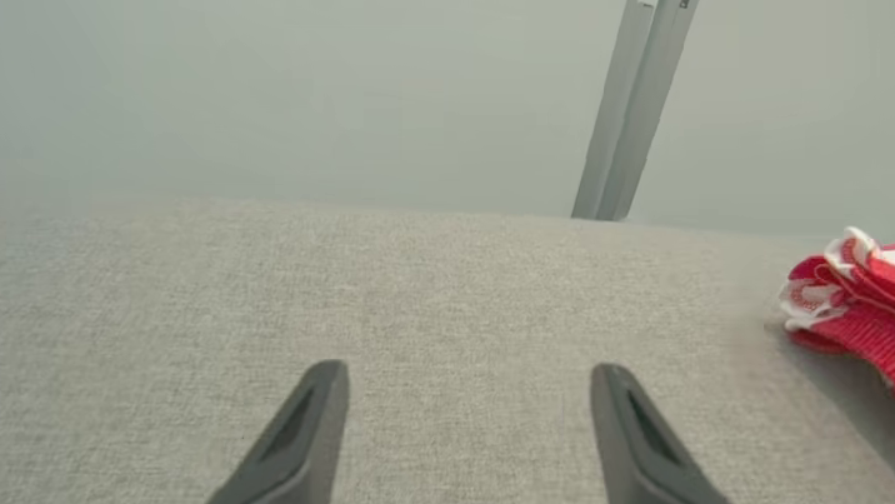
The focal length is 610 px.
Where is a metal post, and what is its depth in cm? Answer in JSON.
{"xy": [644, 69], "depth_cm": 63.2}
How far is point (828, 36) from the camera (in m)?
0.622
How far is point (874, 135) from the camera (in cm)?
68.8
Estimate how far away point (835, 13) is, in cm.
60.8
